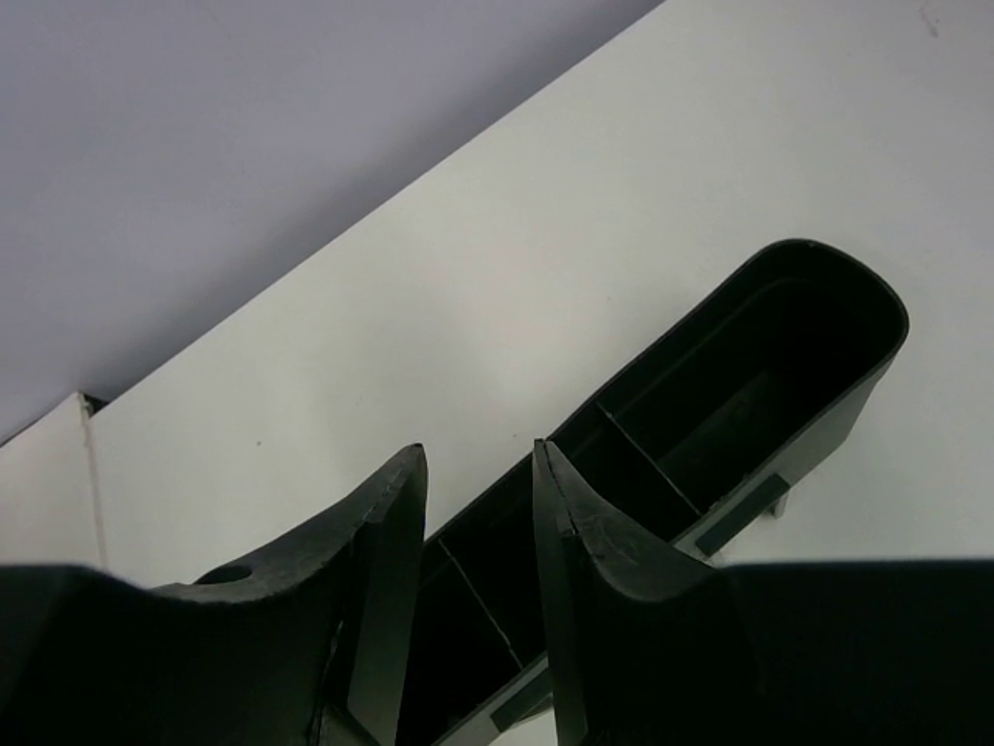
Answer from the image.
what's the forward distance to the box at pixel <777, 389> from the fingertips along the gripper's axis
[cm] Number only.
8.5

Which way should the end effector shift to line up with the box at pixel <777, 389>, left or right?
right

